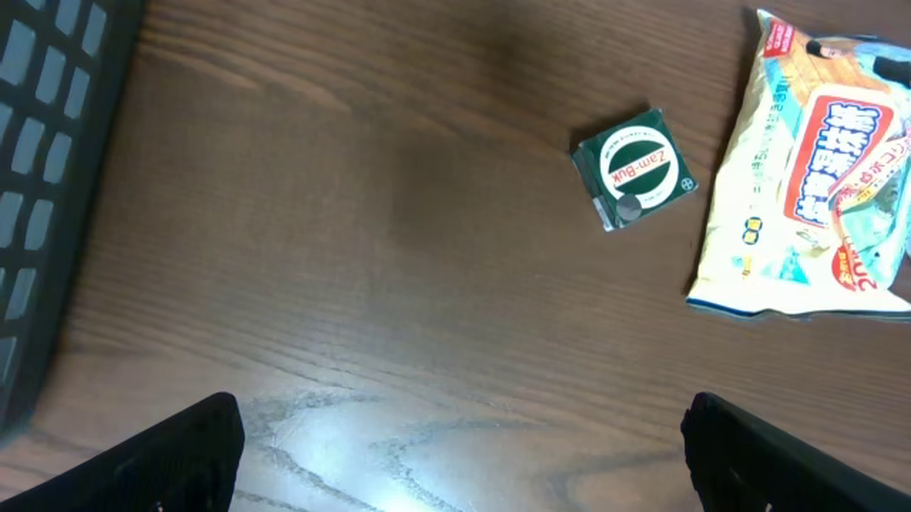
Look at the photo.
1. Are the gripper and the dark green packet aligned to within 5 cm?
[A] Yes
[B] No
B
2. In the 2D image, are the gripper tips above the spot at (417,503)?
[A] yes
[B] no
A
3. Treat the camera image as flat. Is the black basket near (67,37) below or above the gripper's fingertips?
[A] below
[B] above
B
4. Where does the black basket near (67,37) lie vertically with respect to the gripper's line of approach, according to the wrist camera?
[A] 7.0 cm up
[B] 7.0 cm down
A
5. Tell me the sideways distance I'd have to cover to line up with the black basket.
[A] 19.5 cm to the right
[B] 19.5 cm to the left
B
